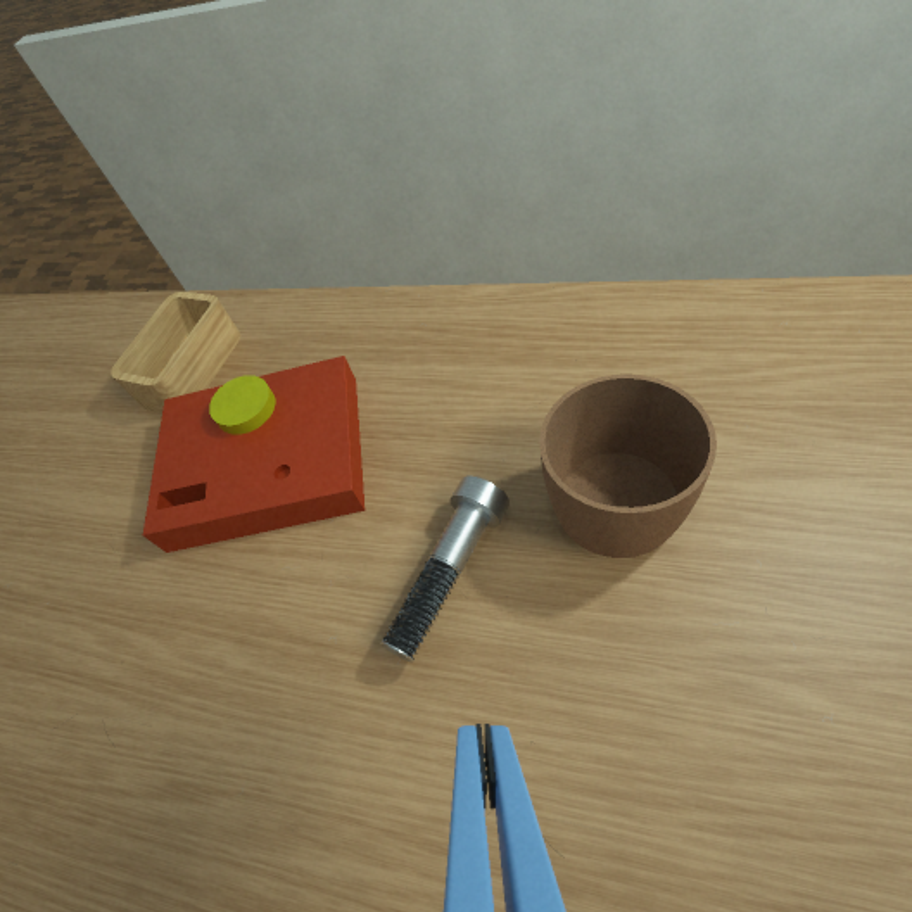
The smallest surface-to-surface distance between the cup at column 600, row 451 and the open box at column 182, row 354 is 0.271m.
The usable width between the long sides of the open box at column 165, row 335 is 0.039m.
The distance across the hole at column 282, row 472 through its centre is 0.011m.
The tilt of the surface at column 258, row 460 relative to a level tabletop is 0°.
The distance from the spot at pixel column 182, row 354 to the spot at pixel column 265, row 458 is 0.119m.
